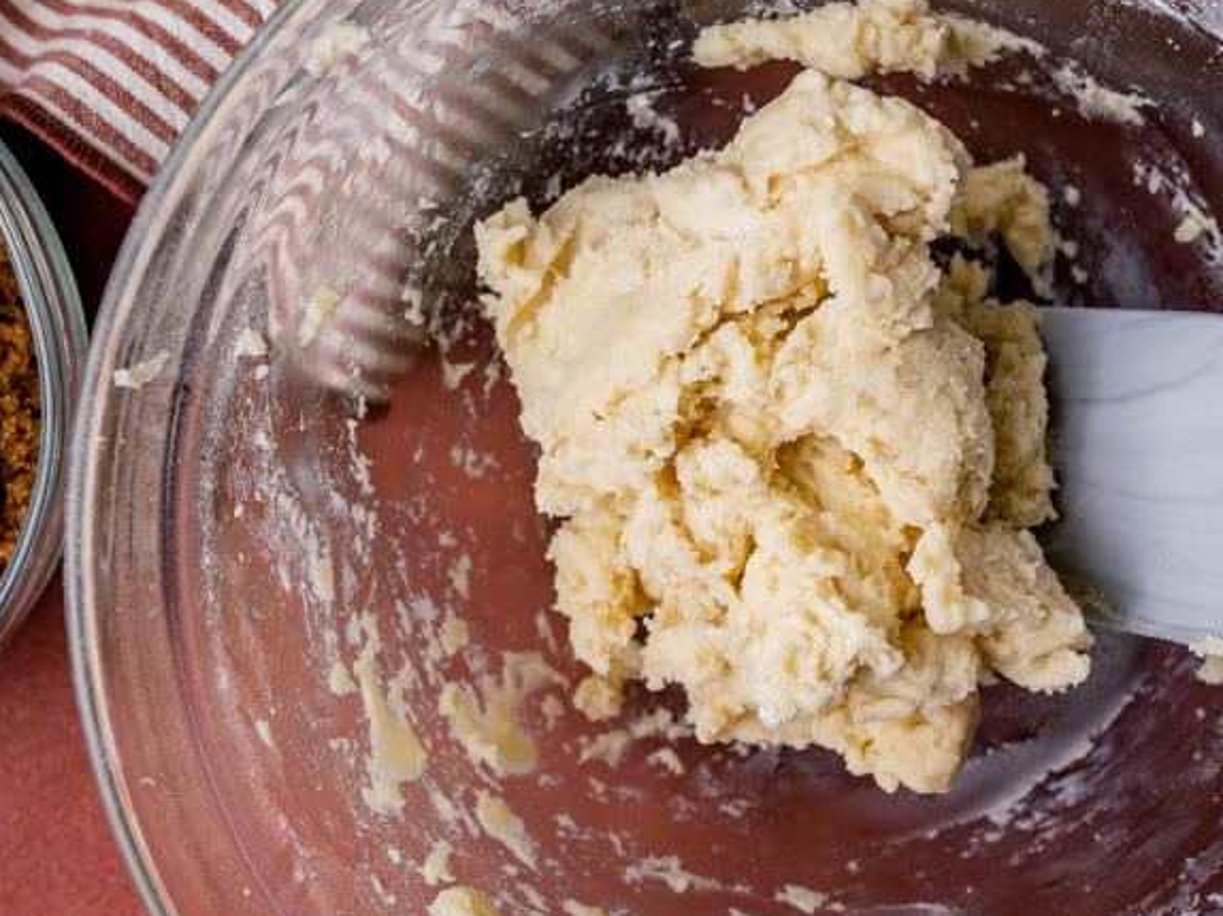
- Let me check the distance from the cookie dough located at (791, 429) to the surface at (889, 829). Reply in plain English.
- roughly 3.4 inches
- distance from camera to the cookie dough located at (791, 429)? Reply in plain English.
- Depth: 14.7 inches.
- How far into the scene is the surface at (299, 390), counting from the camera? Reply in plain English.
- About 15.4 inches.
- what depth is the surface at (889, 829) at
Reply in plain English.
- The depth is 16.7 inches.
